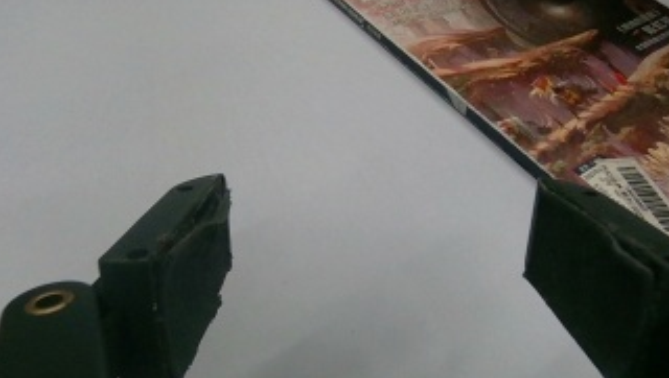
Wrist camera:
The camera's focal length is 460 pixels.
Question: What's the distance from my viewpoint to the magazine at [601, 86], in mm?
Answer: It's about 223 millimetres away.

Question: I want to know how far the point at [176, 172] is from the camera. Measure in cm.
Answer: It's 16.4 centimetres away.

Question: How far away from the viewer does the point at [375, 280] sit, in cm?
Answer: The camera is 14.5 centimetres from the point at [375, 280].

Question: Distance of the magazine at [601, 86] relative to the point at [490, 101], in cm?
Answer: Estimated: 6.6 centimetres.

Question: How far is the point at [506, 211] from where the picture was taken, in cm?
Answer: Its depth is about 17.1 centimetres.

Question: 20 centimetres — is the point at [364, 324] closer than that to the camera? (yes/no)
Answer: Yes

